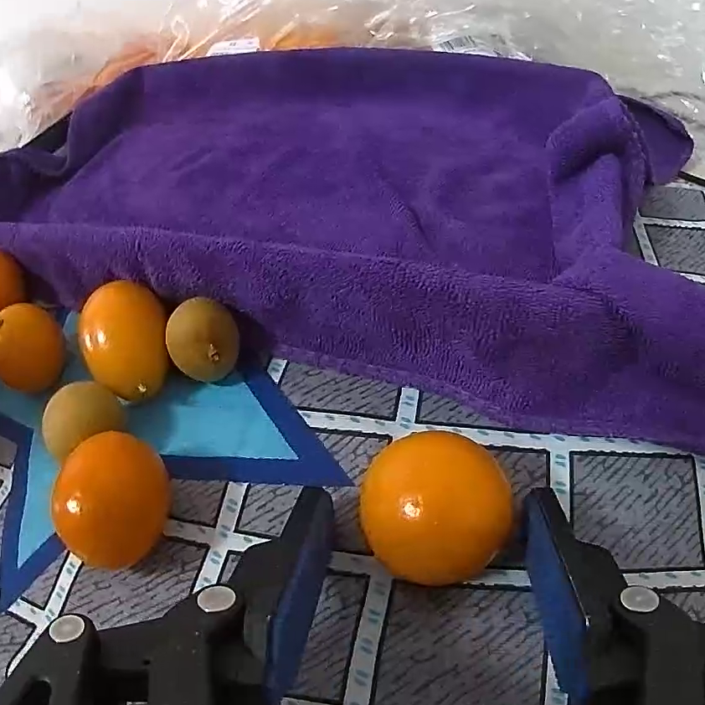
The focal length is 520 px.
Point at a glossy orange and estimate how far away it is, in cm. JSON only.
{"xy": [436, 506], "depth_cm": 10.2}
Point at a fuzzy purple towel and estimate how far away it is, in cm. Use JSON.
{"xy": [351, 219], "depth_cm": 19.9}
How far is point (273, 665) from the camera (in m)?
0.064
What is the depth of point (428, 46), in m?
0.280
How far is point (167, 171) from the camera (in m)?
0.238
